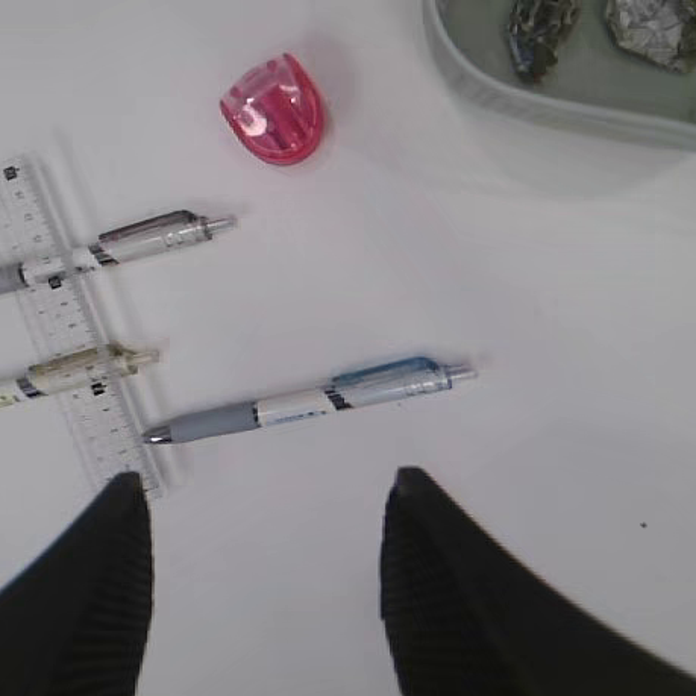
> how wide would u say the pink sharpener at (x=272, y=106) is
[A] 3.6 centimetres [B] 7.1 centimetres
A
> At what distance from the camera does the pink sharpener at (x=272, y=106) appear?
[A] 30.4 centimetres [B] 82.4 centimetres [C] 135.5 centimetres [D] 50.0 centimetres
A
